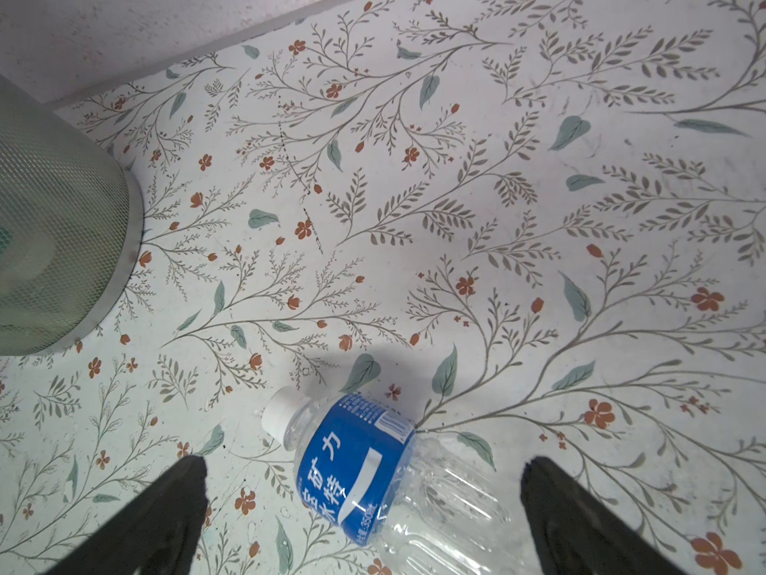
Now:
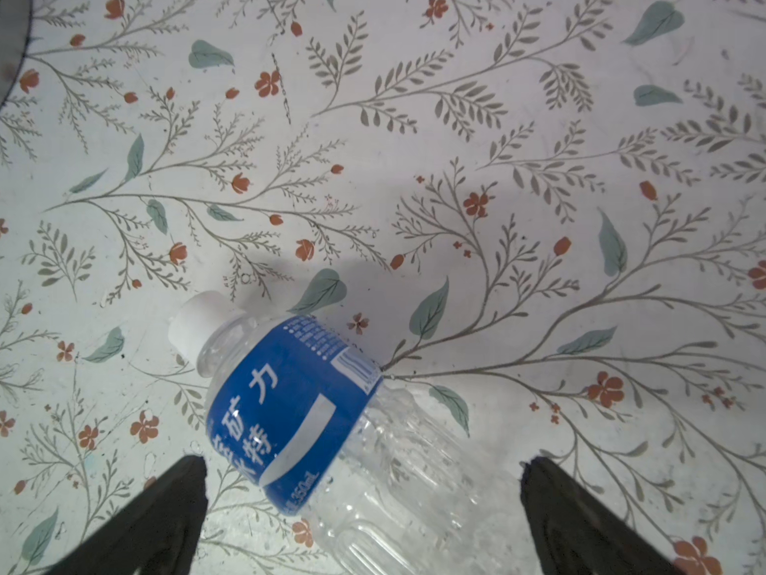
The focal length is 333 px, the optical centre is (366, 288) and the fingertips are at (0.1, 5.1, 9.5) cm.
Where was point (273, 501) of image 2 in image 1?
[349, 534]
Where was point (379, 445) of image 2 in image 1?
[424, 487]
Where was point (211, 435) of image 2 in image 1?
[301, 490]
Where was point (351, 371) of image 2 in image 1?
[389, 428]
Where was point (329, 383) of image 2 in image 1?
[374, 439]
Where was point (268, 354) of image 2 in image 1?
[331, 425]
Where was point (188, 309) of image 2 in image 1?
[274, 402]
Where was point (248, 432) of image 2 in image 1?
[326, 482]
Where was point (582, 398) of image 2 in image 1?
[580, 424]
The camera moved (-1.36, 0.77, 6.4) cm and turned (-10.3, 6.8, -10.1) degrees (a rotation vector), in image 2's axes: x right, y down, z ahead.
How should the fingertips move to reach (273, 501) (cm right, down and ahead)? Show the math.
Match in image 1: (349, 534)
Lens distortion: small, but non-square pixels can throw off triangulation
Depth by eye ≈ 12.5 cm
Right of the camera ≈ -3.5 cm
Down from the camera ≈ 7.5 cm
Offset = (right, down, depth) - fingertips = (-3.5, 7.5, 12.5) - (0.1, 5.1, 9.5) = (-3.6, 2.4, 3.0) cm
Is that point where the fingertips would close? no
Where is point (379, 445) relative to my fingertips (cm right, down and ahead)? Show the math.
Match in image 1: (424, 487)
Lens distortion: small, but non-square pixels can throw off triangulation
Depth by eye ≈ 17.3 cm
Right of the camera ≈ 0.7 cm
Down from the camera ≈ 7.6 cm
Offset = (right, down, depth) - fingertips = (0.7, 7.6, 17.3) - (0.1, 5.1, 9.5) = (0.6, 2.5, 7.8) cm
Is that point where the fingertips would close? no
